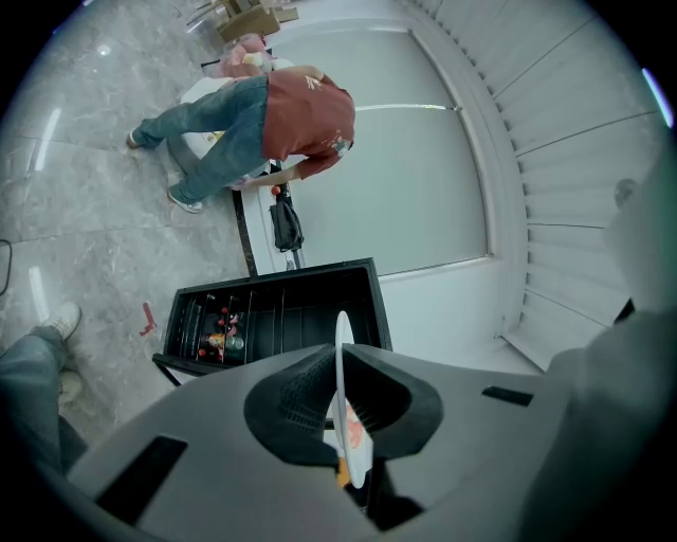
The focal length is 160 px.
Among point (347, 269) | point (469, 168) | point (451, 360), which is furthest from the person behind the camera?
point (451, 360)

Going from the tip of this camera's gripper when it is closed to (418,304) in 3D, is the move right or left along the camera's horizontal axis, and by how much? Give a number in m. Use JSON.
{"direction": "right", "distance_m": 0.729}

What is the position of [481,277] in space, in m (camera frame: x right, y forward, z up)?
(1.427, 1.266, -0.099)

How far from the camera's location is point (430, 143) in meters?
1.245

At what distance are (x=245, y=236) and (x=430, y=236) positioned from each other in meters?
1.746

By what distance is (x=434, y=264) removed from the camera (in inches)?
58.31

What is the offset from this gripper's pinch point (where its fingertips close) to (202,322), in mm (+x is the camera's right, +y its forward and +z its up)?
(-641, 487, -202)

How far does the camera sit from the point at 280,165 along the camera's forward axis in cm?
138.4

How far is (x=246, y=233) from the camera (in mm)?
1319

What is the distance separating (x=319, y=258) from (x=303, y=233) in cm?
29.7

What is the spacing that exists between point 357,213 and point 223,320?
131.5 cm

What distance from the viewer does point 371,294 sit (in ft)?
1.582

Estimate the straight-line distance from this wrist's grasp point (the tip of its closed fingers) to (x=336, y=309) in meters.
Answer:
0.698

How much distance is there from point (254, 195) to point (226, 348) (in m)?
1.215

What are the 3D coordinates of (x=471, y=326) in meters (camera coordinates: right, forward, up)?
(1.440, 1.371, -0.634)

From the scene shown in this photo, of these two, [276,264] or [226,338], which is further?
[276,264]

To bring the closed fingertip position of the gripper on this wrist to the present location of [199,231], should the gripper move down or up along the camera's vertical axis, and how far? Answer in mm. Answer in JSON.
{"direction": "up", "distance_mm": 303}

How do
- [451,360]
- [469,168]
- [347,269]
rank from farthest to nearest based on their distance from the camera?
1. [451,360]
2. [469,168]
3. [347,269]

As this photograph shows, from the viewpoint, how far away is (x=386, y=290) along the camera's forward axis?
4.406 feet

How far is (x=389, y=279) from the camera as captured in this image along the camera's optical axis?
4.570 ft

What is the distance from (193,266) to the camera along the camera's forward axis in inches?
31.54

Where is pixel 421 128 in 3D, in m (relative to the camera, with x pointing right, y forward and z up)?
(0.862, 1.218, 1.435)

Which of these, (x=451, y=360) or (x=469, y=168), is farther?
(x=451, y=360)

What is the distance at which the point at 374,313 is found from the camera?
455mm

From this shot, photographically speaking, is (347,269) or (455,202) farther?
(455,202)

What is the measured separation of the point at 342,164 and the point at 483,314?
214.3 cm

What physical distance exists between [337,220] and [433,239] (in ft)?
3.145
